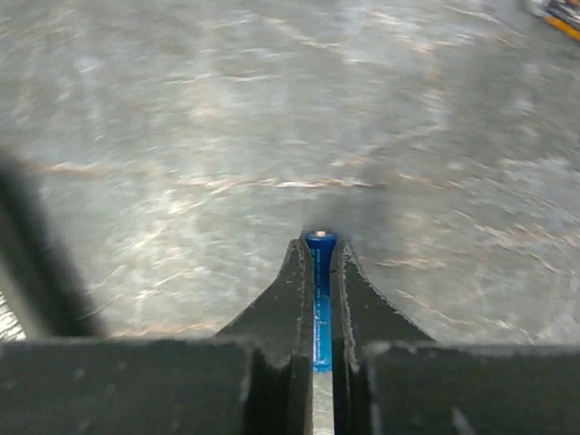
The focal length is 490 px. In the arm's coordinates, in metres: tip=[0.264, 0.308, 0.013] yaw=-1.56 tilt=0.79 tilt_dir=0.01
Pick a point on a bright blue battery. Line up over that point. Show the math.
Bright blue battery: pixel (320, 239)
Going straight down, the gripper lands at: (325, 247)
Error right in the image: about -0.002 m
Error up in the image: about 0.005 m
Image right, in the arm's axes = (cos(yaw), sin(yaw)) = (cos(-1.56), sin(-1.56)) = (0.011, -1.000)
Image up, in the arm's axes = (-sin(yaw), cos(yaw)) = (1.000, 0.011)
Move = error right * image right + error up * image up = -0.002 * (0.011, -1.000) + 0.005 * (1.000, 0.011) = (0.005, 0.002) m
Target = tip + move = (0.264, 0.308) + (0.005, 0.002) = (0.269, 0.310) m
Length of the move = sqrt(0.005^2 + 0.002^2) = 0.005 m
Lined up before the move (within 0.02 m)? 0.005 < 0.02, so yes
